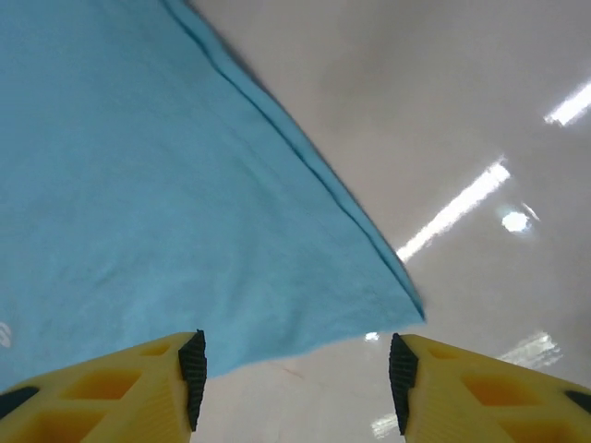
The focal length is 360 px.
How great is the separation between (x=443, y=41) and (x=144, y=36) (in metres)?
0.12

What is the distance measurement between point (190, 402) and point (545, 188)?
0.15 metres

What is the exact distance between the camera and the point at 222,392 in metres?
0.29

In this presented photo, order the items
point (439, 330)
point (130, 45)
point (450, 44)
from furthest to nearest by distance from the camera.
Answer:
point (439, 330) → point (130, 45) → point (450, 44)

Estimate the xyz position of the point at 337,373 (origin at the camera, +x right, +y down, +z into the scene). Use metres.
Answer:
(0.029, 0.101, 0.240)

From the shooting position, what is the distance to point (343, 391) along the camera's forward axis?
0.25 meters

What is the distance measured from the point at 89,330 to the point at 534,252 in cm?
31.3

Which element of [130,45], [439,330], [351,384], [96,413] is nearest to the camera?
[96,413]

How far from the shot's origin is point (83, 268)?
0.25 metres

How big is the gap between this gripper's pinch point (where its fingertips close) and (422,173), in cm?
10.0

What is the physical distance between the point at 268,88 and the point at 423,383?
0.13 metres

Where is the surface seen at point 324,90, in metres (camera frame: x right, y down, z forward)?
(0.013, -0.054, 0.151)

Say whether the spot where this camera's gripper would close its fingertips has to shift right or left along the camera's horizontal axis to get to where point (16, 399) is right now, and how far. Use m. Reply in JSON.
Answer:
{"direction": "left", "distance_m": 0.048}

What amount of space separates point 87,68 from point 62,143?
50mm

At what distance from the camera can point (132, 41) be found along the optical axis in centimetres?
16.1

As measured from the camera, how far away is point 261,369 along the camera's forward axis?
0.850 feet

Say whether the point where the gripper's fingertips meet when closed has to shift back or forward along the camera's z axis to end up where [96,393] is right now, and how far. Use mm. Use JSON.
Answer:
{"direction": "back", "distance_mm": 24}

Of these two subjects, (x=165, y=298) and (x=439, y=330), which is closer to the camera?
(x=439, y=330)

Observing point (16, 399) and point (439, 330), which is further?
point (439, 330)

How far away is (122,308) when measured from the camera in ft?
0.87

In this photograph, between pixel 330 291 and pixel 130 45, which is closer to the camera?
pixel 130 45

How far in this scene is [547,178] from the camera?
0.14 m

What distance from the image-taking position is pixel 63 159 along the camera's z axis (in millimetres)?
207

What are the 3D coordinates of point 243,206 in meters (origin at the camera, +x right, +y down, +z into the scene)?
(-0.026, -0.008, 0.190)

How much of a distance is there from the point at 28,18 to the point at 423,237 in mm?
213

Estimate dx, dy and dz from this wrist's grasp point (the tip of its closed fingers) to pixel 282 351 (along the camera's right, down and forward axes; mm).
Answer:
(-9, 53, 148)

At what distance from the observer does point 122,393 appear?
0.236 ft
